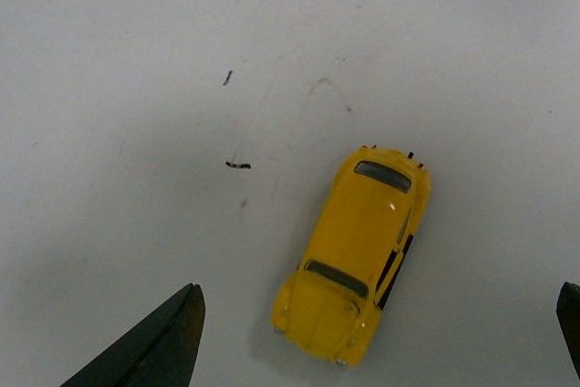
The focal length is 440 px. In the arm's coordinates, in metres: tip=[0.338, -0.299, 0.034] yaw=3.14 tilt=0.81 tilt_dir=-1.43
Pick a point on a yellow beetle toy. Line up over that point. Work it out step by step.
Yellow beetle toy: at (356, 253)
Spot straight below the gripper: (381, 301)
Error right in the image: about -0.010 m
Error up in the image: about 0.018 m
Image right, in the arm's axes = (cos(yaw), sin(yaw)) = (cos(3.14), sin(3.14)) = (-1.000, 0.002)
Image up, in the arm's axes = (-sin(yaw), cos(yaw)) = (-0.002, -1.000)
Move = error right * image right + error up * image up = -0.010 * (-1.000, 0.002) + 0.018 * (-0.002, -1.000) = (0.010, -0.018) m
Goal = tip + move = (0.338, -0.299) + (0.010, -0.018) = (0.348, -0.317) m
Distance to move = sqrt(0.010^2 + (-0.018)^2) = 0.021 m
Lined up to begin with (within 0.02 m)? 0.021 >= 0.02, so no
